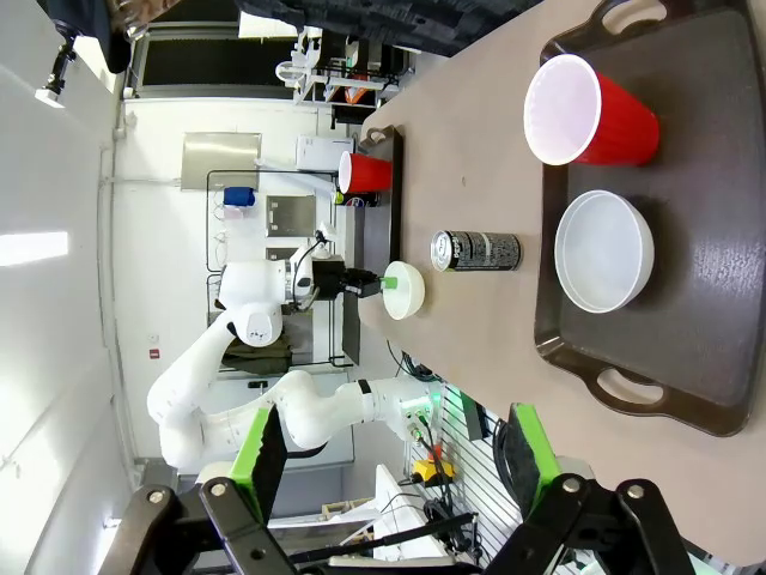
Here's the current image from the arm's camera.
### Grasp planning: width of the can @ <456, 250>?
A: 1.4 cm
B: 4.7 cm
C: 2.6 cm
B: 4.7 cm

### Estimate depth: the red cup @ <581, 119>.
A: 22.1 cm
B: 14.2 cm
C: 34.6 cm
C: 34.6 cm

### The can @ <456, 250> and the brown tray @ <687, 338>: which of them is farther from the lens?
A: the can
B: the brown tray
A: the can

